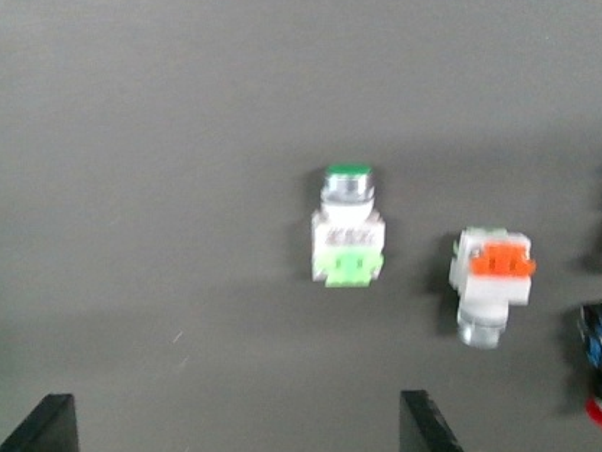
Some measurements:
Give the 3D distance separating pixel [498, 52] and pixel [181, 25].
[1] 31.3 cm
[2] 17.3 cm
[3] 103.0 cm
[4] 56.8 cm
2
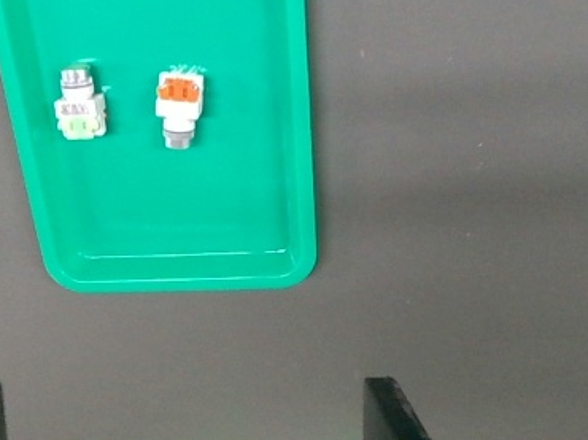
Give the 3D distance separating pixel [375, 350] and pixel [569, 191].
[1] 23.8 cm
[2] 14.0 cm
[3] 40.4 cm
1
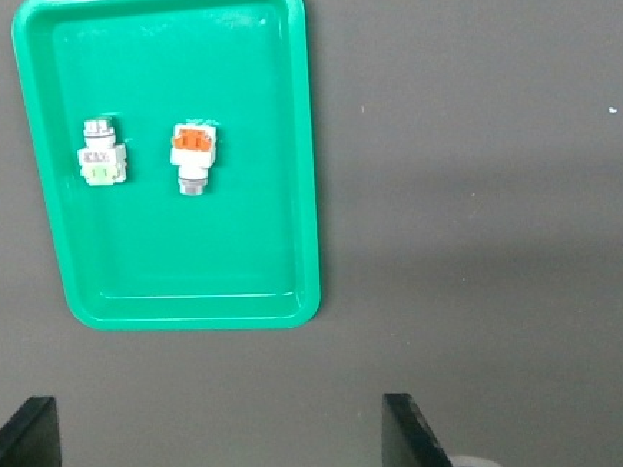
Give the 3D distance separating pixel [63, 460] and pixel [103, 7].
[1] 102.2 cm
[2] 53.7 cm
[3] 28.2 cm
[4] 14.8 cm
2
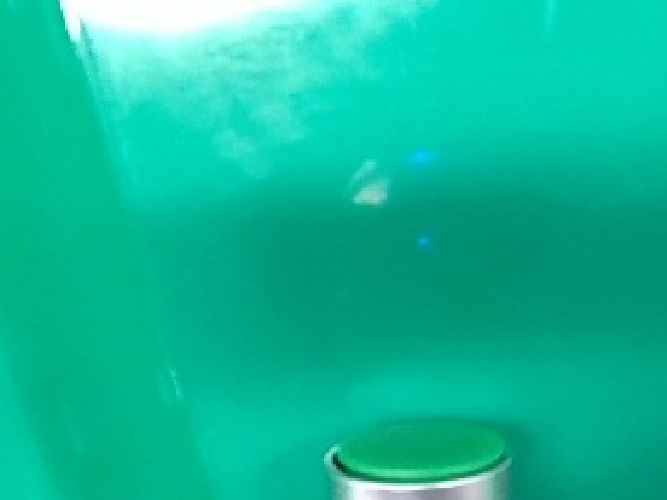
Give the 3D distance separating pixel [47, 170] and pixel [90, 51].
1.9 cm
